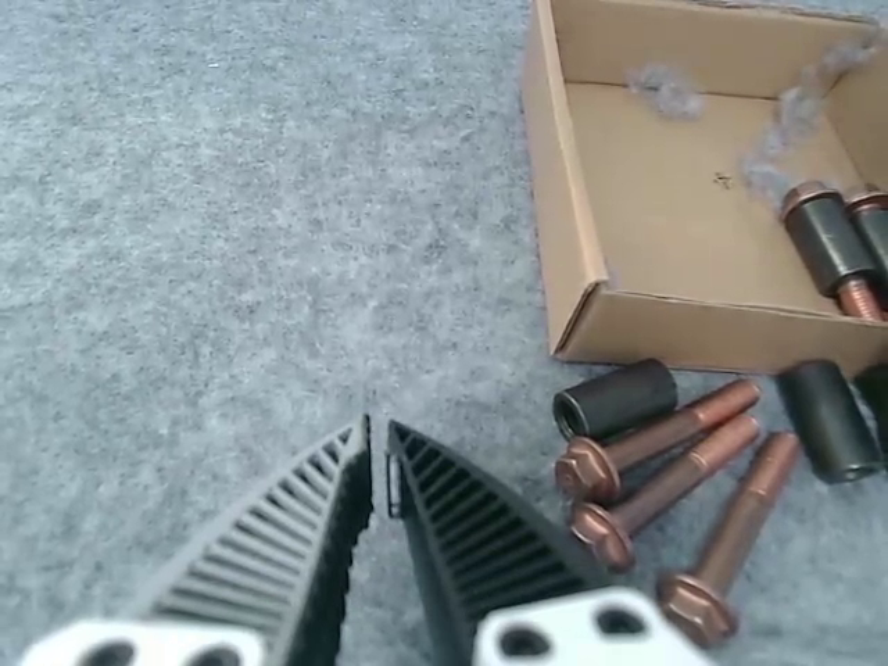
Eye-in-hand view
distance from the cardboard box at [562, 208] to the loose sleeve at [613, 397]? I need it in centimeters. 5.7
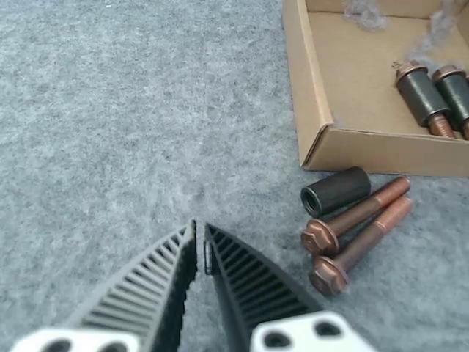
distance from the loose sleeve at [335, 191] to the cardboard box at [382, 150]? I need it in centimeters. 3.5
